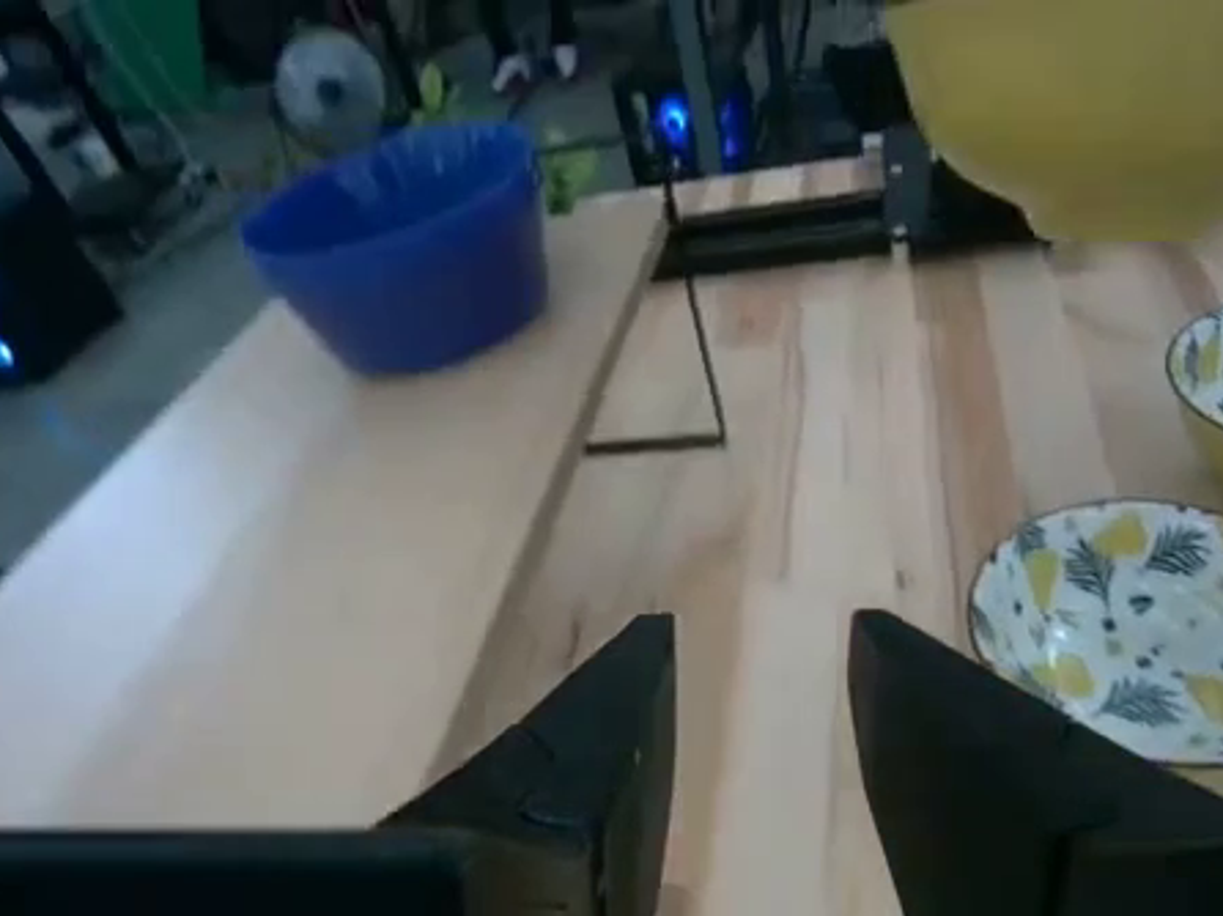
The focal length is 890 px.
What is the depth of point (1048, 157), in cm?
18.5
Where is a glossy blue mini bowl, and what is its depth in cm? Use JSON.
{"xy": [393, 245], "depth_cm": 30.5}
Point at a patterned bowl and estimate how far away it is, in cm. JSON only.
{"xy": [1161, 621], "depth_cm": 34.9}
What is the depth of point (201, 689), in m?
0.242
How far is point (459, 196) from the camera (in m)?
0.384
